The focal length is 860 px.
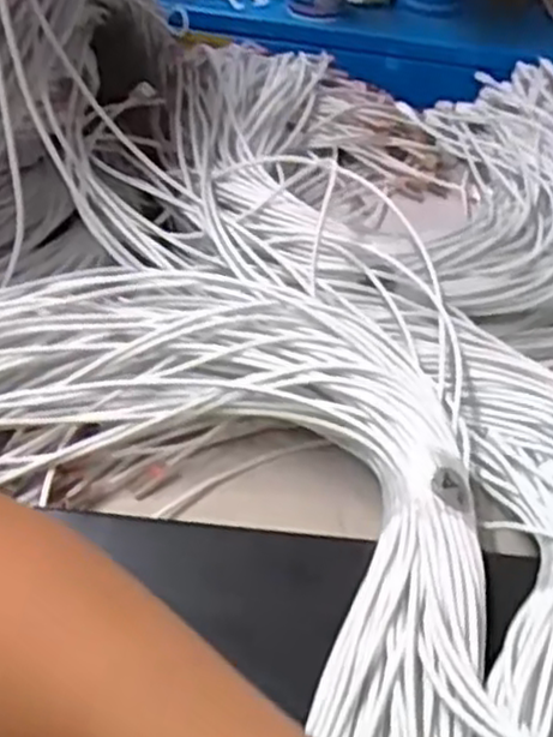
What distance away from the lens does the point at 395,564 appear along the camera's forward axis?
0.355 m

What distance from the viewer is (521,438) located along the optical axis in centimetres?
49.3

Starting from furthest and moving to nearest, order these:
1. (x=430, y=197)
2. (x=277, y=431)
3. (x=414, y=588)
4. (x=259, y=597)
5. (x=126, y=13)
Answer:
(x=430, y=197) > (x=126, y=13) > (x=277, y=431) > (x=259, y=597) > (x=414, y=588)

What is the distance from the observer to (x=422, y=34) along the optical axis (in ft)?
3.042

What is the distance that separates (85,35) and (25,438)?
30.1cm

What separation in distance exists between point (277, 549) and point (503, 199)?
0.379m

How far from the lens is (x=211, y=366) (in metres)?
0.460

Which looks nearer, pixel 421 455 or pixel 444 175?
pixel 421 455

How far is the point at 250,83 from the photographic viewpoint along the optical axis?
72.3 centimetres

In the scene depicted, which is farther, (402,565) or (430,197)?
(430,197)

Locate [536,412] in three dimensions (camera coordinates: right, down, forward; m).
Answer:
(0.153, 0.026, 0.500)

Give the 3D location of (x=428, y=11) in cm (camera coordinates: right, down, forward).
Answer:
(16.5, -38.3, 94.3)

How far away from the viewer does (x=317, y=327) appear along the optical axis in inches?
18.36

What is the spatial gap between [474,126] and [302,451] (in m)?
0.411

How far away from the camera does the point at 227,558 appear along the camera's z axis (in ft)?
1.331

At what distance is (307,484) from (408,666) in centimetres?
18.4

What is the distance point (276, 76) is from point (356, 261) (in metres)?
0.283

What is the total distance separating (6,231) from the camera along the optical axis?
54.9 cm

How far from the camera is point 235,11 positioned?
933 millimetres

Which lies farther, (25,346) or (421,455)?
(25,346)

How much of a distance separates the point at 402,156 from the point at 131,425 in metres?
0.424

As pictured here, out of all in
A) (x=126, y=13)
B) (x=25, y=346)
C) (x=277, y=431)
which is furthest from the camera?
(x=126, y=13)

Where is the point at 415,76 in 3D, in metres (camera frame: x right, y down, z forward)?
(0.153, -0.319, 0.955)
